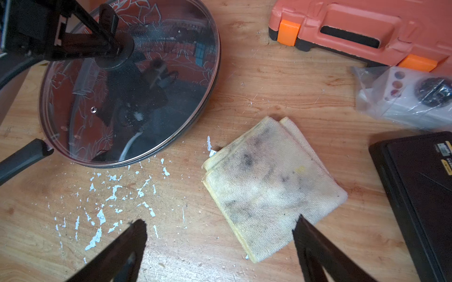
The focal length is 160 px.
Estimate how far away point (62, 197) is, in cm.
30.6
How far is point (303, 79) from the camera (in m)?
0.288
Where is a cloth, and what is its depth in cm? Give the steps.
Position in the image: (267, 180)
Endpoints: (225, 217), (314, 152)
Apparent span = √((314 − 225)² + (217 − 152)²) = 110 px
Physical span ≈ 16.5 cm
Distance = focal length × physical span ÷ apparent span = 160 × 16.5 ÷ 110 = 24.0 cm
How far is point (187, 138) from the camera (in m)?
0.295
